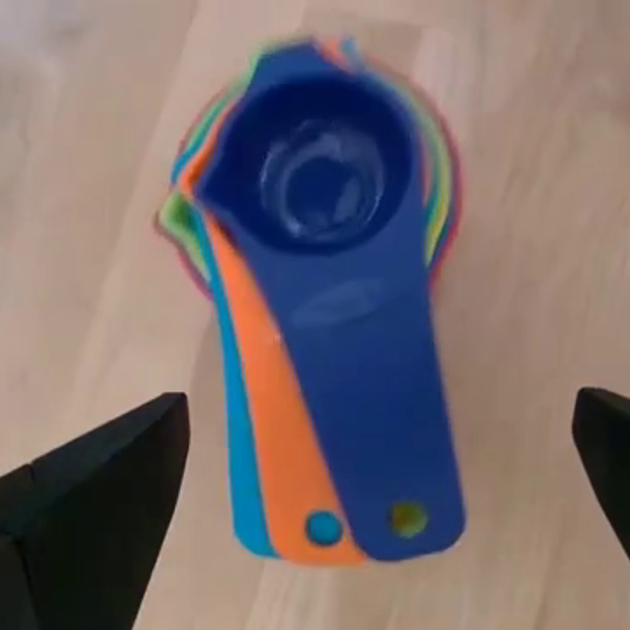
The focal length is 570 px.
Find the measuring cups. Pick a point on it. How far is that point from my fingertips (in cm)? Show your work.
Where the fingertips would meet: at (386, 419), depth ≈ 11.0 cm
Measuring cups: at (329, 263), depth ≈ 13.9 cm
Ahead = object depth − fingertip depth = 13.9 − 11.0 = 2.9 cm
Right of the fingertips ≈ -1.1 cm
Down from the fingertips ≈ -3.3 cm
Distance = √(ahead² + right² + down²) = √(2.9² + (-1.1)² + (-3.3)²) = 4.5 cm
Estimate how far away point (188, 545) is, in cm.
20.7
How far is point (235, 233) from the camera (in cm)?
14.5
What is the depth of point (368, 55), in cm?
22.4
